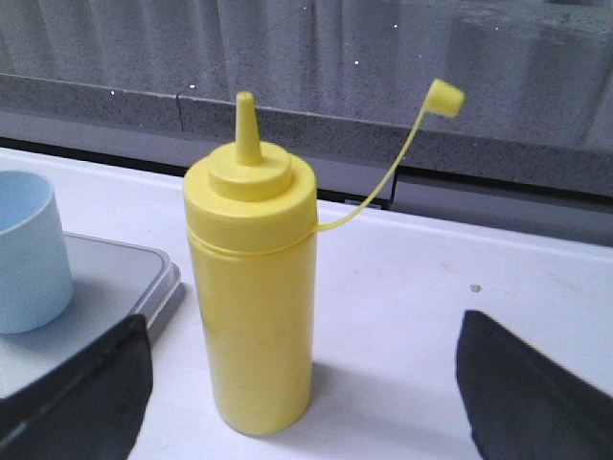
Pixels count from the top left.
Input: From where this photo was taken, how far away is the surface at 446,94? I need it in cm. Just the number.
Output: 16.1
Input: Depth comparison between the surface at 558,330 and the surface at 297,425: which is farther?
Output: surface at 558,330
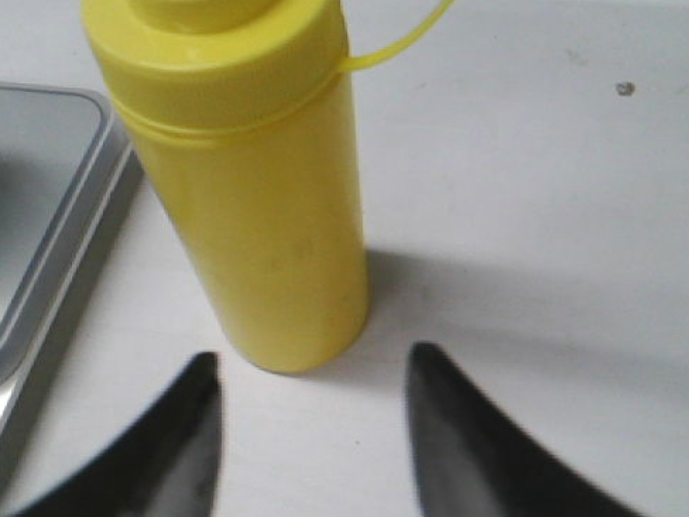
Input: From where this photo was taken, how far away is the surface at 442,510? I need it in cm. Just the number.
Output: 9.8
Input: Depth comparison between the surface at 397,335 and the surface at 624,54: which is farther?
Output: surface at 624,54
